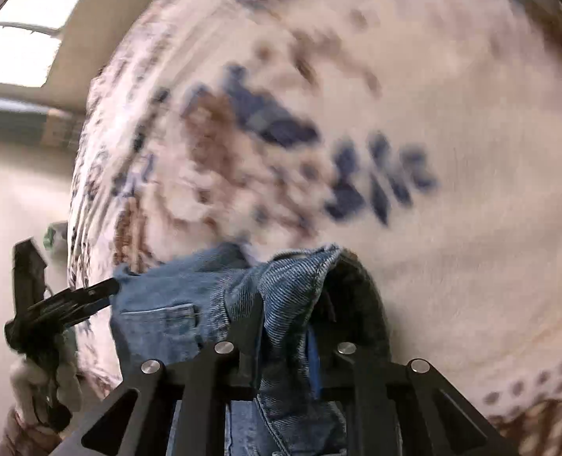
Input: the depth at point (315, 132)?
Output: About 5.1 cm.
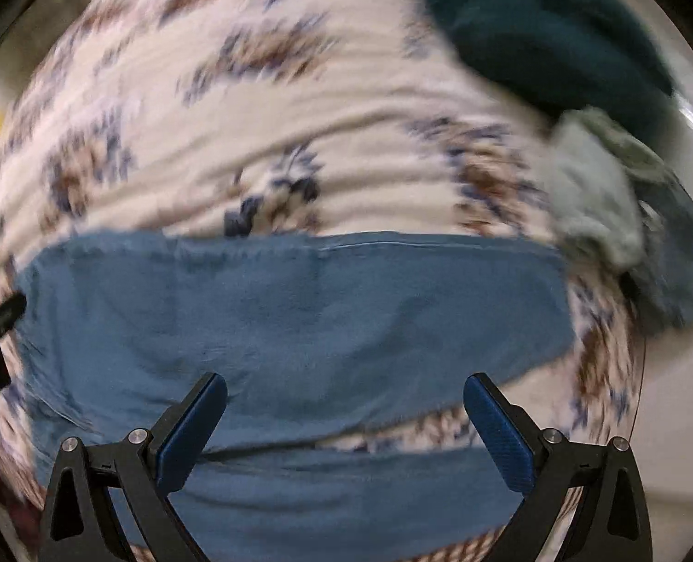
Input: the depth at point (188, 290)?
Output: About 14.5 cm.
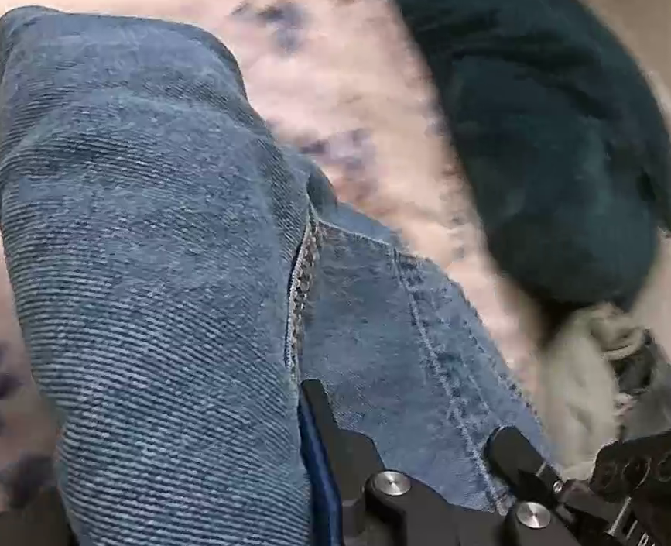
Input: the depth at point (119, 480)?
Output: About 6.1 cm.
